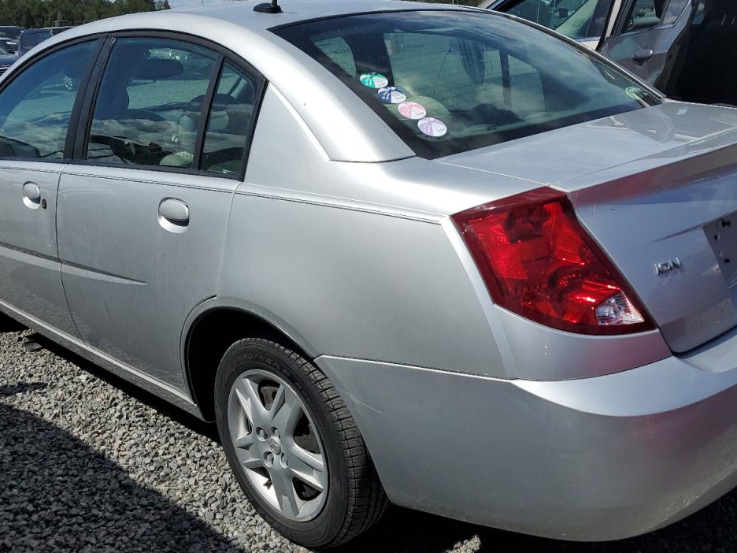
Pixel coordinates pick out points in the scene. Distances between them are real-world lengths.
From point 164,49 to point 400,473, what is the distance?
68.5 inches

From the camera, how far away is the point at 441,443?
6.69ft

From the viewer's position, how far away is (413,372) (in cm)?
203

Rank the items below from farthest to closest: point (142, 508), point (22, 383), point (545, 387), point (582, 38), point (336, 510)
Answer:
point (582, 38), point (22, 383), point (142, 508), point (336, 510), point (545, 387)

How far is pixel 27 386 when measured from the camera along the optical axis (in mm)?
3928

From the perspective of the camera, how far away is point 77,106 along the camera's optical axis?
3.30 meters

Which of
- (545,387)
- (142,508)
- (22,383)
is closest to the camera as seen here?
(545,387)

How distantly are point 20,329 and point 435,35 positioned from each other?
3.08 metres

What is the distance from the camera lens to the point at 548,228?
189 centimetres

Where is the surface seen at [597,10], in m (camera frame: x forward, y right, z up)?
(5.15, 1.40, 1.63)

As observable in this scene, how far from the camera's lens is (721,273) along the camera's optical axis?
6.89 feet

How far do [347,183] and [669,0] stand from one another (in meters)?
3.03

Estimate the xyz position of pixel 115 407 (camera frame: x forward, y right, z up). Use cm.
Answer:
(367, -111, -58)

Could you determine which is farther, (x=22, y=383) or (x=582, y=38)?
(x=582, y=38)

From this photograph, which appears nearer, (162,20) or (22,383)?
(162,20)

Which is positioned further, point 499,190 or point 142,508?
point 142,508

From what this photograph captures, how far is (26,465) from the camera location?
10.5 feet

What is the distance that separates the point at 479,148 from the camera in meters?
2.27

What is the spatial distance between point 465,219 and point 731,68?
3743 millimetres

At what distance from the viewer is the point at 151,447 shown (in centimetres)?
331

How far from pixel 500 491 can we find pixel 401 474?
0.94ft

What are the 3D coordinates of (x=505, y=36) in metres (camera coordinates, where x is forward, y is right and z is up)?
(3.05, 0.50, 0.87)

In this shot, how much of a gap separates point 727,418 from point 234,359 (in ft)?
4.58
